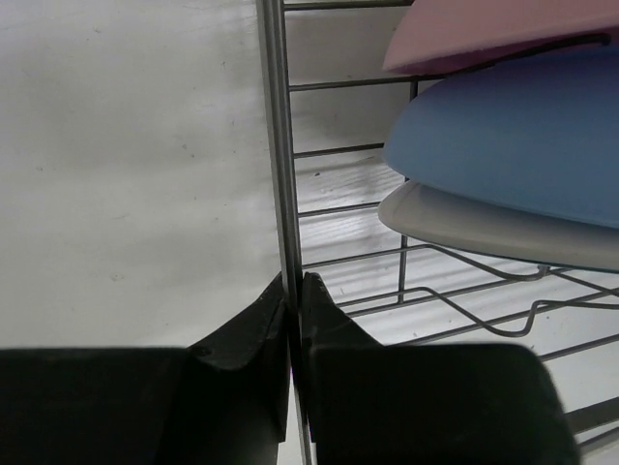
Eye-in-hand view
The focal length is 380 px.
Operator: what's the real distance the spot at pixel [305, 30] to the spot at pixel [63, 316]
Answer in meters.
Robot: 0.196
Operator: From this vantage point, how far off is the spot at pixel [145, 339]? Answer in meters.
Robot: 0.228
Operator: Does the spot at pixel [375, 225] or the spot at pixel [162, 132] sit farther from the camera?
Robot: spot at pixel [375, 225]
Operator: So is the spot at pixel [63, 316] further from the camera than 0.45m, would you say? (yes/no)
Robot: No
